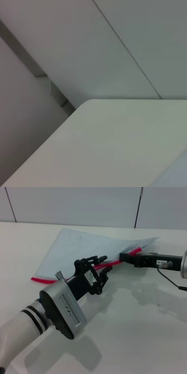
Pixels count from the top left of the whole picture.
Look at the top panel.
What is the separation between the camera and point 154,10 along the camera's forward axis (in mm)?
441

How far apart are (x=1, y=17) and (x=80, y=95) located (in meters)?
0.270

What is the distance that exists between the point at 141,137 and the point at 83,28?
0.728 ft

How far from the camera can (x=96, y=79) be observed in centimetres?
73.8

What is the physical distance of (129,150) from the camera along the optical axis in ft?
1.736

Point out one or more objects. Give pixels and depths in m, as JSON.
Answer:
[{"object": "table", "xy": [86, 155], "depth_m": 0.611}, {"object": "grey wall", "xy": [181, 15], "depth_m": 0.410}]

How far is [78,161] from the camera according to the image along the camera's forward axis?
61.5 cm

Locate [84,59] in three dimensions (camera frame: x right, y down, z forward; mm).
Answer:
(-19, -71, 701)

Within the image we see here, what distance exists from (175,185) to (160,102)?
0.710ft

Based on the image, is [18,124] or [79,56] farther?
[18,124]

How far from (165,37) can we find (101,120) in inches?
11.05

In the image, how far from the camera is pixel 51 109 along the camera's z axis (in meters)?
1.016

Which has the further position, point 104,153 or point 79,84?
point 79,84

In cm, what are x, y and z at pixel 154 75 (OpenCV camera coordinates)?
(10.1, -3.0, 55.6)

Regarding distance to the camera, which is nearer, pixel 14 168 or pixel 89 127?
pixel 89 127

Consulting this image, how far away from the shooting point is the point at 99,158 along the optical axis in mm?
571

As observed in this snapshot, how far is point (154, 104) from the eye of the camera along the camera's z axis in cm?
59.9

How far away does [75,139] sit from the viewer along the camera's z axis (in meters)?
0.700
